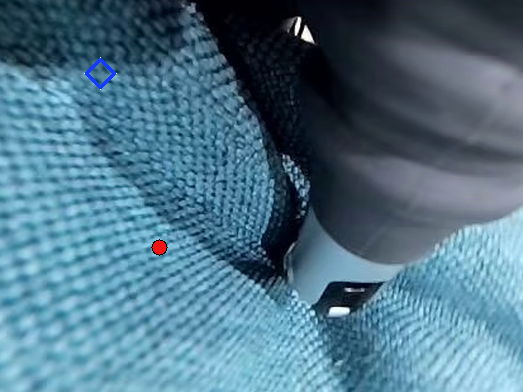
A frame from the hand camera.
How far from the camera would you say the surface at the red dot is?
~7.7 cm.

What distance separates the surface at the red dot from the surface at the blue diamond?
~3.6 cm.

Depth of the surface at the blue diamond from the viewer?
~8.3 cm.

